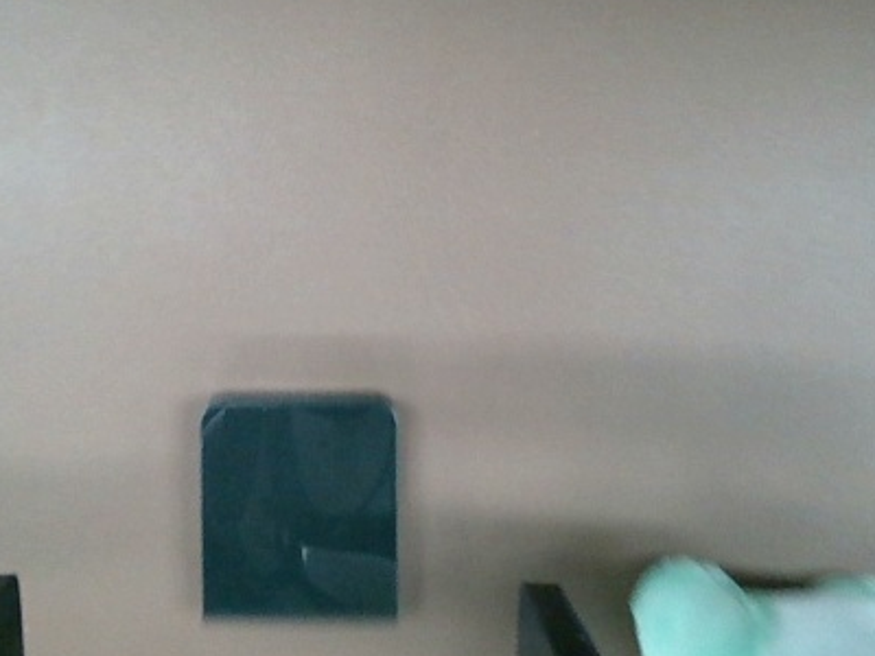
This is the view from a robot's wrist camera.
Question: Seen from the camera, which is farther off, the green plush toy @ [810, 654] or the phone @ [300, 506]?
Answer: phone

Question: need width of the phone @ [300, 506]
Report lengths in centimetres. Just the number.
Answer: 7.5

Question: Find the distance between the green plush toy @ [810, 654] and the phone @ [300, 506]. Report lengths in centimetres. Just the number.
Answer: 17.2

